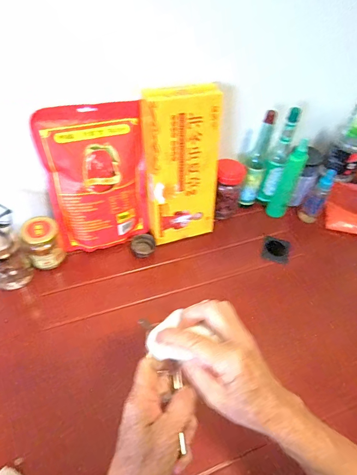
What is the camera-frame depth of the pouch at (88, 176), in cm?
61.6
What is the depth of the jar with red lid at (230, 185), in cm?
73.1
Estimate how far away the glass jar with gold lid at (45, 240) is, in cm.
61.8
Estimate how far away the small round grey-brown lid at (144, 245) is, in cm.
69.6
